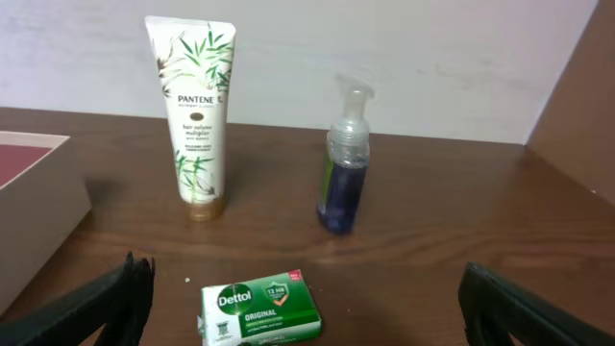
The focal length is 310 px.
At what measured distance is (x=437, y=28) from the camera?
537 mm

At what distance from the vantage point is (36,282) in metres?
0.269

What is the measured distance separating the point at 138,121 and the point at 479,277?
608mm

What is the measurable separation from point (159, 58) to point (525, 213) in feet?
1.622

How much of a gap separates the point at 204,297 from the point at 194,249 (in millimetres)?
86

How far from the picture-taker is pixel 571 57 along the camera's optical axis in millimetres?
576

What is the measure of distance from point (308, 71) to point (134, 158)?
1.058ft

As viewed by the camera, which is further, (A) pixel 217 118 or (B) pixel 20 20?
(B) pixel 20 20

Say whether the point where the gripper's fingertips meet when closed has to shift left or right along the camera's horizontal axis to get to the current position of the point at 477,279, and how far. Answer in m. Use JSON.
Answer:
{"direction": "right", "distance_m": 0.048}

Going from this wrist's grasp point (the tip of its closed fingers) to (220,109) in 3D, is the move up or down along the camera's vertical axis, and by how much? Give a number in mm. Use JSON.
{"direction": "up", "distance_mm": 96}

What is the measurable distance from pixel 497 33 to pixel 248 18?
0.436m

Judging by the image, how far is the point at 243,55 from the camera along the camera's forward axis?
1.771 feet

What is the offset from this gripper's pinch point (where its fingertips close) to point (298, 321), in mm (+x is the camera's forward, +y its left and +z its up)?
(139, 5, -78)

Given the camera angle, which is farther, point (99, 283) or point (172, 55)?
point (172, 55)

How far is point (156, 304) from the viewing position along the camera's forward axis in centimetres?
26.3

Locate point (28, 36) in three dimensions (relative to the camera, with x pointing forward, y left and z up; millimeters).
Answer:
(509, 454, 223)

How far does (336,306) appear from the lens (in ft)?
0.916

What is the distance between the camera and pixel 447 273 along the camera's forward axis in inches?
12.80

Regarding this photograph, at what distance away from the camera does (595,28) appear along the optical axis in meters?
0.536

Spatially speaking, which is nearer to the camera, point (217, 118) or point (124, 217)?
point (217, 118)

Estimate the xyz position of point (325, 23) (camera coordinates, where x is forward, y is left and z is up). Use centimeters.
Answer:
(52.2, -3.5, 24.9)

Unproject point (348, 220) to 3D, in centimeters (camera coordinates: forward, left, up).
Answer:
(35.3, -4.9, -5.5)

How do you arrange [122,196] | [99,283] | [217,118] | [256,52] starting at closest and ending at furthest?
[99,283] < [217,118] < [122,196] < [256,52]

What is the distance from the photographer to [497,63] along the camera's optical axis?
575mm

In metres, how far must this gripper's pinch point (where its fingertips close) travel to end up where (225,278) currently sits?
0.222

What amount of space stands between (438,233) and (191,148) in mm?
302

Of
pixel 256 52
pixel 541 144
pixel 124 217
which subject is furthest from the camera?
pixel 541 144
